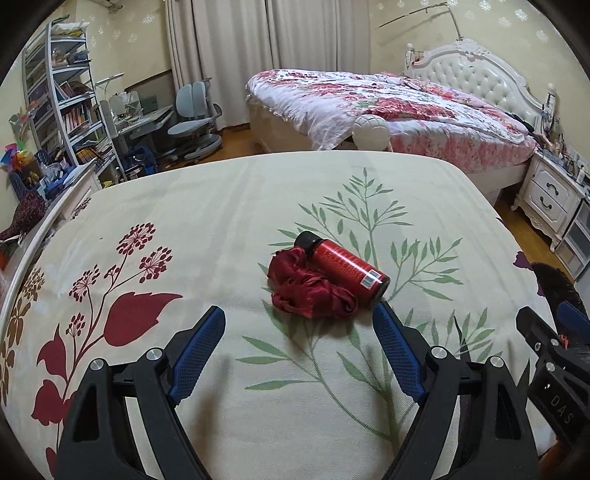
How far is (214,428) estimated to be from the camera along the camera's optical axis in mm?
91

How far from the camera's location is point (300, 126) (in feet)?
1.986

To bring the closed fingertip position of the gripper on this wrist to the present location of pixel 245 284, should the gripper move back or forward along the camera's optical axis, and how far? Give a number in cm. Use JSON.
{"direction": "forward", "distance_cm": 3.0}

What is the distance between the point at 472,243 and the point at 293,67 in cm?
288.8

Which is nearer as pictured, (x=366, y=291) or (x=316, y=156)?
(x=366, y=291)

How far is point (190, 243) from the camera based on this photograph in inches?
7.76

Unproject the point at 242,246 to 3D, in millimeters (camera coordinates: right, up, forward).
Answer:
(-45, 2, 189)

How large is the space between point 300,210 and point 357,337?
0.432 ft

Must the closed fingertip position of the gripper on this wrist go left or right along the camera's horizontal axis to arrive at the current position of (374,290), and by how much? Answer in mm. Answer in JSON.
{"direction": "right", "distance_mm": 46}

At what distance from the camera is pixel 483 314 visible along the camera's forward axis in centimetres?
12.3

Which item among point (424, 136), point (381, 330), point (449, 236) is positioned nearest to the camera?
point (381, 330)

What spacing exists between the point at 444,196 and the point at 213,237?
0.856 feet

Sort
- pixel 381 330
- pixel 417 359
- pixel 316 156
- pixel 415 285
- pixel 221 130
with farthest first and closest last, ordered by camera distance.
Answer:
pixel 221 130
pixel 316 156
pixel 415 285
pixel 381 330
pixel 417 359

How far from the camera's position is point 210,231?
0.677ft

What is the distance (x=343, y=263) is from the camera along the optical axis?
14.0 cm

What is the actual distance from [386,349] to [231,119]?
113.99 inches

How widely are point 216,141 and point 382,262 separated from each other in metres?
2.361

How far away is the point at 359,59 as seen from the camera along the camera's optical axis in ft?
7.109

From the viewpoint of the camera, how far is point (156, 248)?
7.76 inches

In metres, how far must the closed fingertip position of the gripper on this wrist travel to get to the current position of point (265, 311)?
0.025

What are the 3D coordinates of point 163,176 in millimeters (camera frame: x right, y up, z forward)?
(-223, 120, 320)

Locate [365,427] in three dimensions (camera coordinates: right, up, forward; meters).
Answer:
(0.037, -0.095, 0.089)

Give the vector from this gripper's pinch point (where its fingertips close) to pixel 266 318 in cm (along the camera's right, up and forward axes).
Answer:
(-1.9, -1.1, 1.0)

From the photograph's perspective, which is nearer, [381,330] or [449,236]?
[381,330]

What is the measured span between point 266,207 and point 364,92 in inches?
30.27

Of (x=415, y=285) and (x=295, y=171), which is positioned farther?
(x=295, y=171)

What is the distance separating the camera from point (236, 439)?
8.7 centimetres
